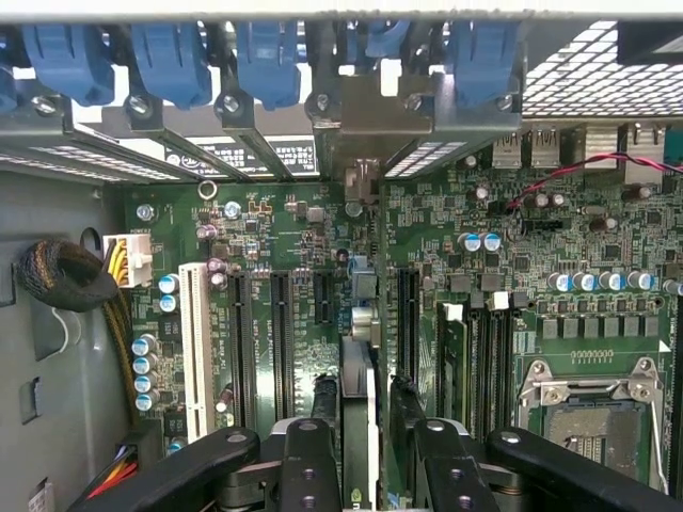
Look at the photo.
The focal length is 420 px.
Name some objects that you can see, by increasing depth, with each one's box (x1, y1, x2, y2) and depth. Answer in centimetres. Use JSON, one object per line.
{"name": "blue plastic clip", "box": [131, 22, 212, 110], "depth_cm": 7.9}
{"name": "blue plastic clip", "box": [22, 25, 114, 107], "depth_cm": 7.9}
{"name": "blue plastic clip", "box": [446, 21, 520, 108], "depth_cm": 8.0}
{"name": "blue plastic clip", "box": [235, 21, 301, 111], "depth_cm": 8.1}
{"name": "blue plastic clip", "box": [366, 20, 410, 58], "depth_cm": 8.3}
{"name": "black cable bundle", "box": [17, 240, 138, 423], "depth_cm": 14.4}
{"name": "white power connector", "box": [102, 234, 153, 288], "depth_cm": 18.6}
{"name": "white expansion slot", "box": [178, 262, 215, 443], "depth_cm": 19.3}
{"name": "red and black wire", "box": [507, 153, 683, 211], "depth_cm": 19.8}
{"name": "black memory slot", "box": [227, 273, 256, 429], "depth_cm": 20.3}
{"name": "black memory slot", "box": [313, 270, 334, 324], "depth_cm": 20.4}
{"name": "black memory slot", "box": [397, 269, 419, 382], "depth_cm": 20.5}
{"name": "black memory slot", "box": [270, 272, 295, 420], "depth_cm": 20.7}
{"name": "black memory slot", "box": [434, 303, 452, 417], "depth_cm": 20.9}
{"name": "black memory slot", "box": [494, 309, 514, 429], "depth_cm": 20.9}
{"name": "green motherboard", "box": [126, 164, 683, 508], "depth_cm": 21.0}
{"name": "black memory slot", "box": [466, 309, 488, 439], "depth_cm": 21.2}

